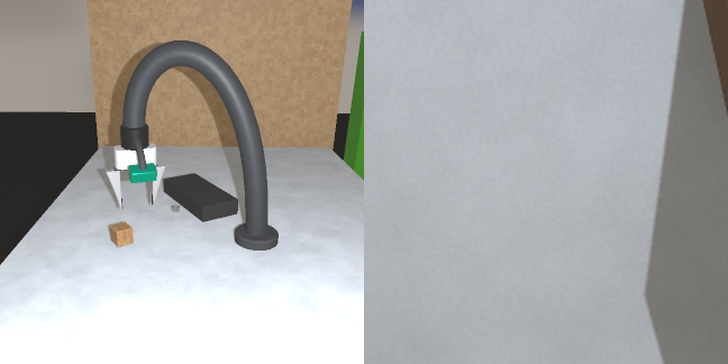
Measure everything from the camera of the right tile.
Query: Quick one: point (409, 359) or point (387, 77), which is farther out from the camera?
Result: Point (409, 359)
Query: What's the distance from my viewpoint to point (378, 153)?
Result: Around 15.1 cm
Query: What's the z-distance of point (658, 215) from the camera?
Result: Around 15.4 cm
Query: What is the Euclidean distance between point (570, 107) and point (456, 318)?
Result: Around 5.3 cm
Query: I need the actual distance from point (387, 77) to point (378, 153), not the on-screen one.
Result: Around 1.6 cm
